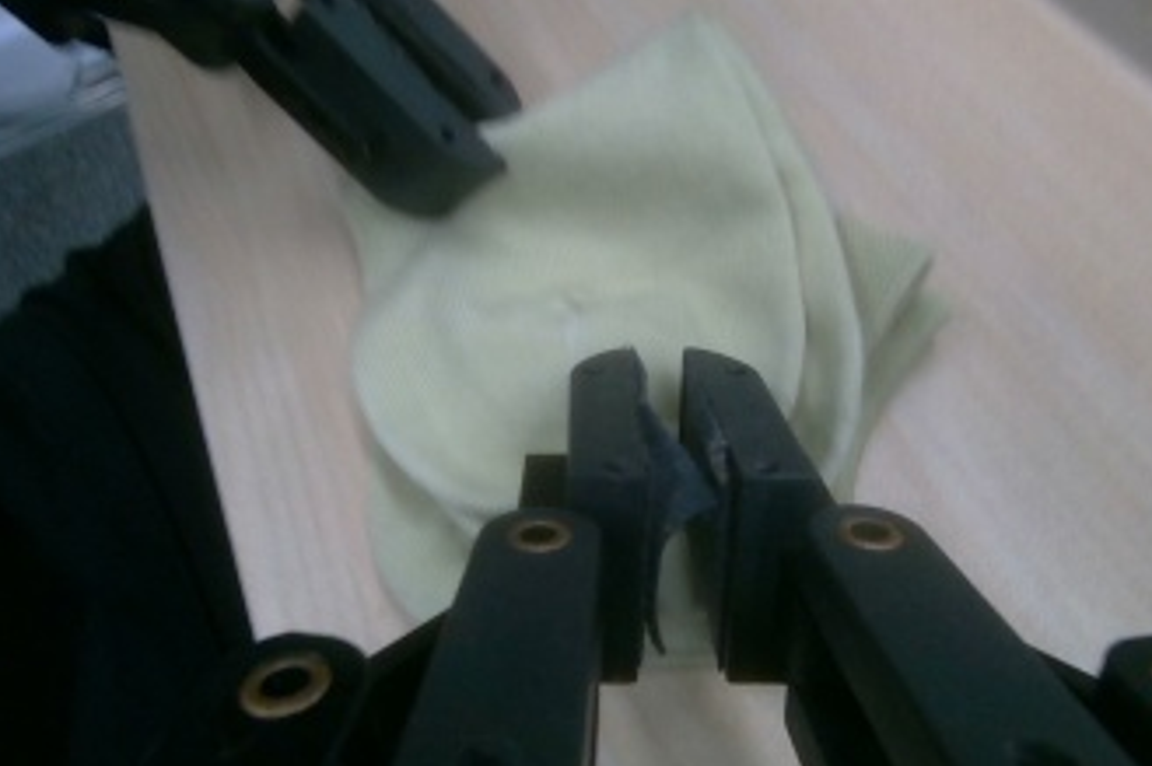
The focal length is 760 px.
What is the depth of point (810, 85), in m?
0.162
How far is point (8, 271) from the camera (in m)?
1.029
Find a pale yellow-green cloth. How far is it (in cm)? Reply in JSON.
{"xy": [653, 239], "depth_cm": 12.2}
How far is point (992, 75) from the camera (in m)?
0.157
